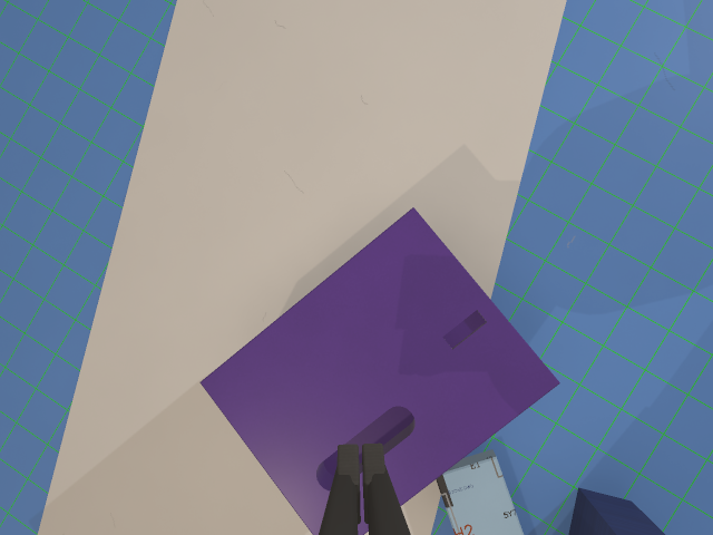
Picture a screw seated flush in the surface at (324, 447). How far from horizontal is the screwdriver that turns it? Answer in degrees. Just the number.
90
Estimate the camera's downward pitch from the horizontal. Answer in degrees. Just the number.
83
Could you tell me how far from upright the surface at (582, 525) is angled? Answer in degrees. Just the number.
0
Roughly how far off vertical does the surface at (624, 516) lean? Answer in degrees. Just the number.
0
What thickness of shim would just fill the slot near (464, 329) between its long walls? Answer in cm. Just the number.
0.6
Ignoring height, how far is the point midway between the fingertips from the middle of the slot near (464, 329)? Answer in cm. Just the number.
4.8
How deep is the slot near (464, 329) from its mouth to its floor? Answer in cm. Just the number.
0.3
